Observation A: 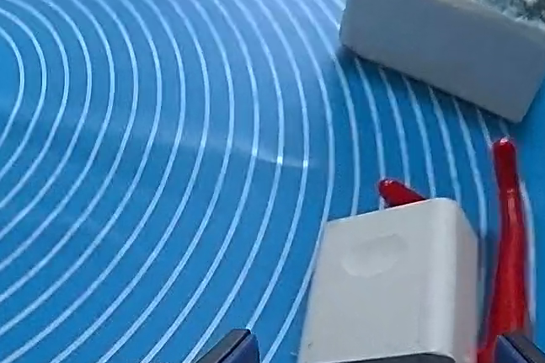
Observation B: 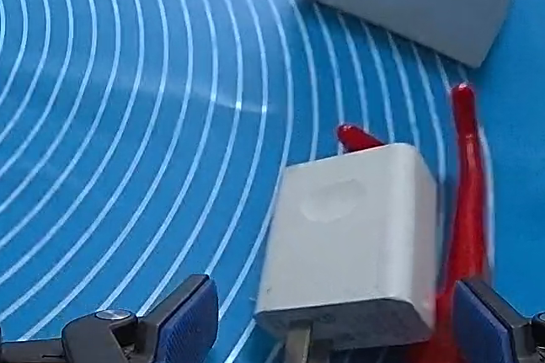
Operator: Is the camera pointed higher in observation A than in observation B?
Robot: yes
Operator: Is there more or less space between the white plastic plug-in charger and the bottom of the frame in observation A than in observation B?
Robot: less
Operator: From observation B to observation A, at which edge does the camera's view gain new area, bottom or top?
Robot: top
